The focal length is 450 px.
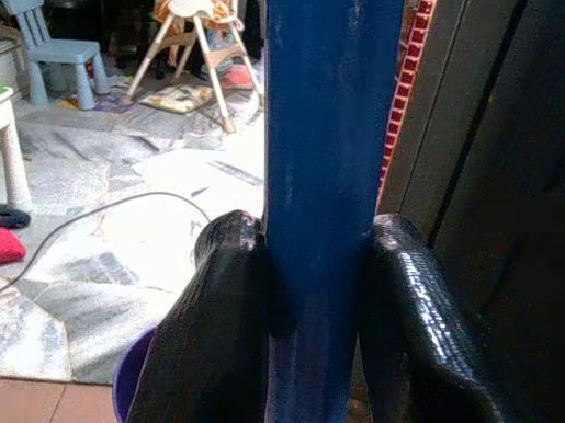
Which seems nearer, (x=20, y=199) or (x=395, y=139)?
(x=395, y=139)

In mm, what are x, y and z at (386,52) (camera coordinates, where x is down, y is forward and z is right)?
(-25, 71, 16)

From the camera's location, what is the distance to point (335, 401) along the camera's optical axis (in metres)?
0.10

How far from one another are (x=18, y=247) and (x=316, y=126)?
143.1cm

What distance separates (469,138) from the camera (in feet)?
2.36

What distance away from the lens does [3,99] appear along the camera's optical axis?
4.176 feet

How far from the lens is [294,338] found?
0.285 ft

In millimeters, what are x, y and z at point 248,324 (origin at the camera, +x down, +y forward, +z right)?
(16, 65, -5)

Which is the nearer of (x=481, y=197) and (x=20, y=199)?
(x=481, y=197)

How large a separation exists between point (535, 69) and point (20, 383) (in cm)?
114.4

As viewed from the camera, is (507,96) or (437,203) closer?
(507,96)

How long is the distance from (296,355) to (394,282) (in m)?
0.03

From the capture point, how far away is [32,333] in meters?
1.07

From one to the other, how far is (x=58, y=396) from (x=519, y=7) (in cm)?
110.7

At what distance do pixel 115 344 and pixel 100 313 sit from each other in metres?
0.12

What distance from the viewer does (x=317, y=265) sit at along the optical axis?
0.258ft

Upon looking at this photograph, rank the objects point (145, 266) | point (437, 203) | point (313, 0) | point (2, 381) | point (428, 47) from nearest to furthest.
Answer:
1. point (313, 0)
2. point (428, 47)
3. point (437, 203)
4. point (2, 381)
5. point (145, 266)

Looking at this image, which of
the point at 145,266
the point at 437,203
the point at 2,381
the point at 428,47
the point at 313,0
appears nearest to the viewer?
the point at 313,0

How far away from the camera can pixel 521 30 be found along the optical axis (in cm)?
61.5

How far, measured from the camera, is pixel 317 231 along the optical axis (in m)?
0.08

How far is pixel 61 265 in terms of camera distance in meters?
1.29

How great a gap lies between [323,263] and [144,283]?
1.27 metres

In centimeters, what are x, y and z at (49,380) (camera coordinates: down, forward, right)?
(37.8, 97.8, -51.9)
